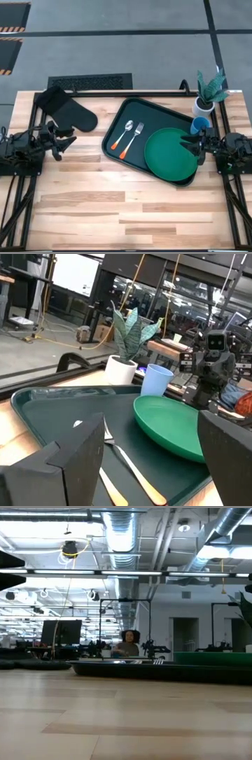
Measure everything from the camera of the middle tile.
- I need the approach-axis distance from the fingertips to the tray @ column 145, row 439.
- 12.0 in ahead.
